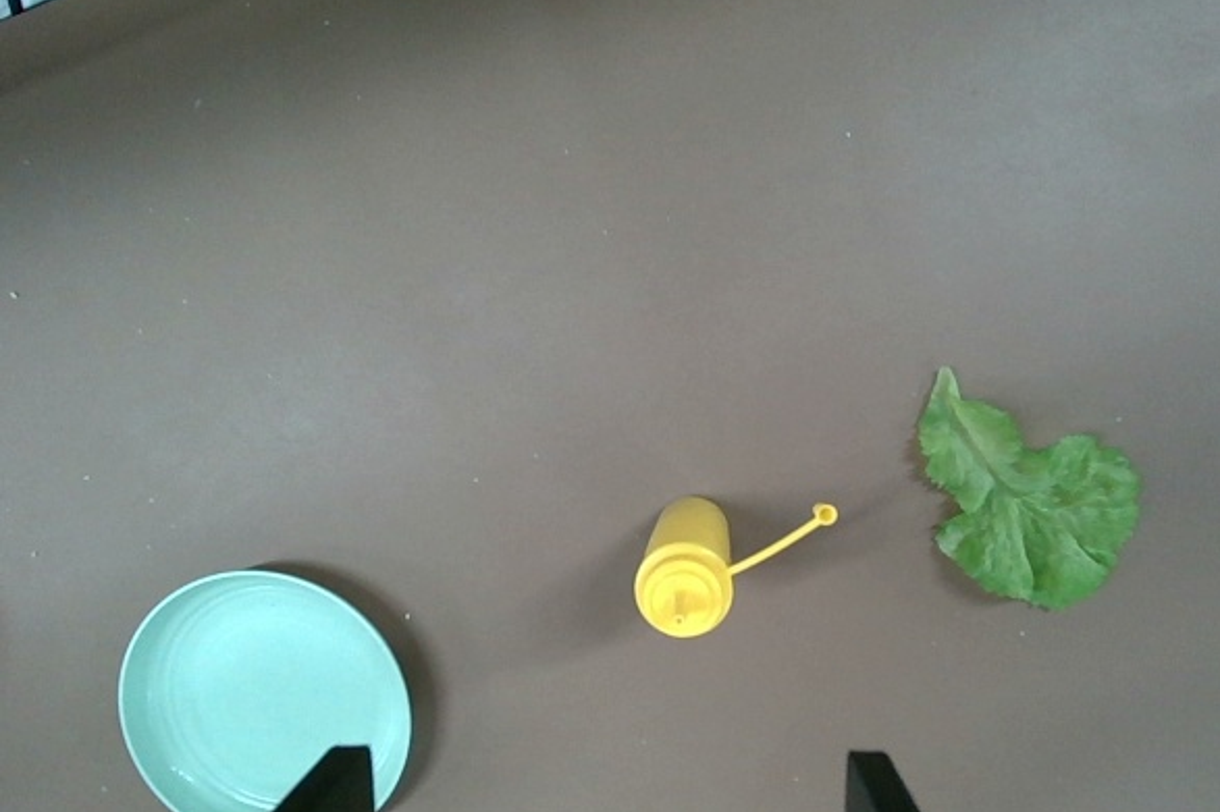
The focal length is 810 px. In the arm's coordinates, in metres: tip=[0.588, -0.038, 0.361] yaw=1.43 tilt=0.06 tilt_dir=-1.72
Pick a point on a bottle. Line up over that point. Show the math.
Bottle: pixel (686, 563)
Going straight down, the gripper lands at: (671, 541)
Error right in the image ≈ 0.008 m
Error up in the image ≈ -0.007 m
Image right, in the arm's axes = (cos(yaw), sin(yaw)) = (cos(1.43), sin(1.43)) = (0.140, 0.990)
Image up, in the arm's axes = (-sin(yaw), cos(yaw)) = (-0.990, 0.140)
Move = error right × image right + error up × image up = 0.008 × (0.140, 0.990) + (-0.007) × (-0.990, 0.140) = (0.008, 0.007) m
Goal = tip + move = (0.588, -0.038) + (0.008, 0.007) = (0.596, -0.031) m
Length of the move = √(0.008² + 0.007²) = 0.011 m
Lined up before moving (within 0.02 m)? 0.011 < 0.02, so yes
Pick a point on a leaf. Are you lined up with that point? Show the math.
Leaf: pixel (1031, 505)
Going straight down, the gripper lands at: (671, 541)
Error right in the image ≈ 0.222 m
Error up in the image ≈ -0.001 m
Image right, in the arm's axes = (cos(yaw), sin(yaw)) = (cos(1.43), sin(1.43)) = (0.140, 0.990)
Image up, in the arm's axes = (-sin(yaw), cos(yaw)) = (-0.990, 0.140)
Move = error right × image right + error up × image up = 0.222 × (0.140, 0.990) + (-0.001) × (-0.990, 0.140) = (0.032, 0.220) m
Goal = tip + move = (0.588, -0.038) + (0.032, 0.220) = (0.620, 0.182) m
Length of the move = √(0.032² + 0.220²) = 0.222 m
Lined up (within 0.02 m)? 0.222 ≥ 0.02, so no
